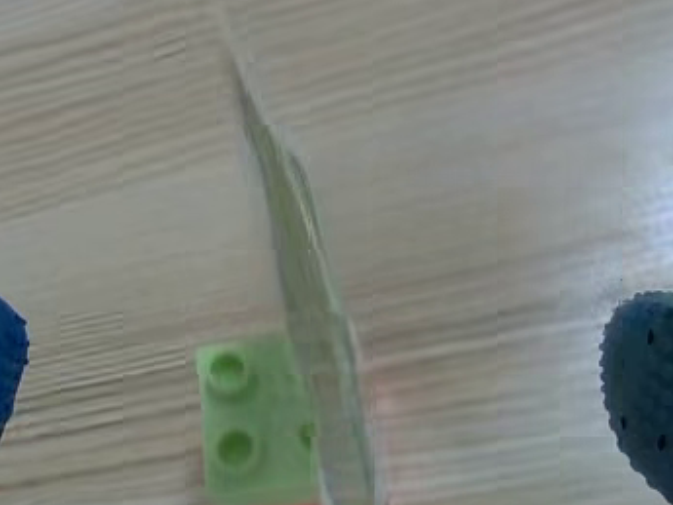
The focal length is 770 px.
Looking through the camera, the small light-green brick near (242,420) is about 0.15 m away.
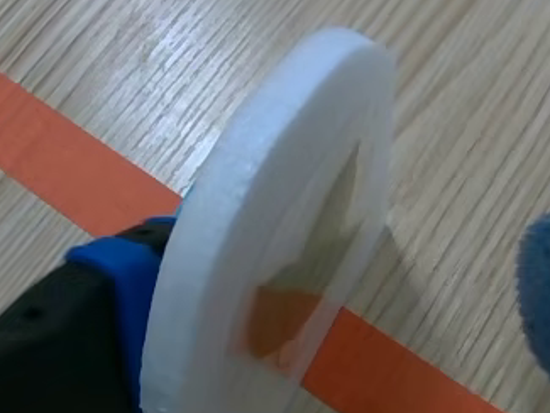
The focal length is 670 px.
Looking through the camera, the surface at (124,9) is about 0.19 m away.
